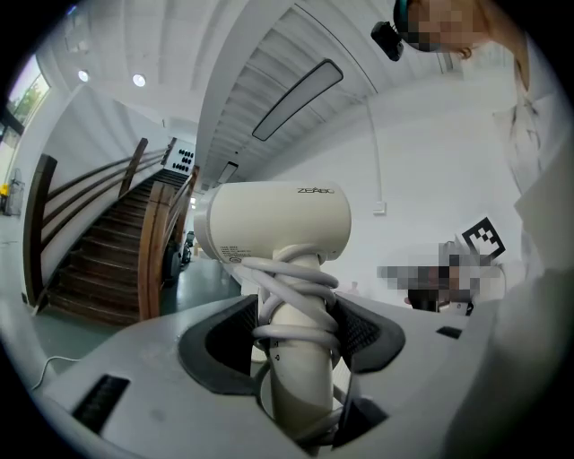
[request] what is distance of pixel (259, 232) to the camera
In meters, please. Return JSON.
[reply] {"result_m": 0.112}
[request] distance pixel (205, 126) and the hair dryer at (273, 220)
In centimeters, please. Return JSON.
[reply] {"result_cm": 226.9}
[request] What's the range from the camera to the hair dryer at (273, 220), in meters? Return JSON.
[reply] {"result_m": 0.112}
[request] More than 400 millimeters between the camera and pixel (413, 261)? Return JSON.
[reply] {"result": true}
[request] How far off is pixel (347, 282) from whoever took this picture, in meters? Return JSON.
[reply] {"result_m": 0.900}
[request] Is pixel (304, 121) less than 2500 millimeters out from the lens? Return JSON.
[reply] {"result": true}
